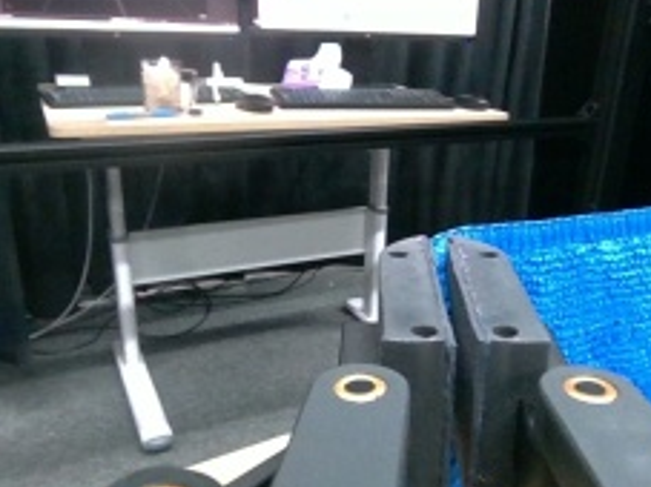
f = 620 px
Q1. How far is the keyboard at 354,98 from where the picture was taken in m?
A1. 1.42 metres

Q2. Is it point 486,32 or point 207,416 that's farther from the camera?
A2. point 486,32

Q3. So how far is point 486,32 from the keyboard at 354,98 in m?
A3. 1.10 metres

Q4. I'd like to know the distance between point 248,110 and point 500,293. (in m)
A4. 1.28 metres

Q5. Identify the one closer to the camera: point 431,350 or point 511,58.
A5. point 431,350

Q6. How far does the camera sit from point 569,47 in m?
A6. 1.42 metres

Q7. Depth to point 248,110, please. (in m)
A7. 1.32 metres

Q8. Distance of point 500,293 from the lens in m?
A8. 0.09 metres

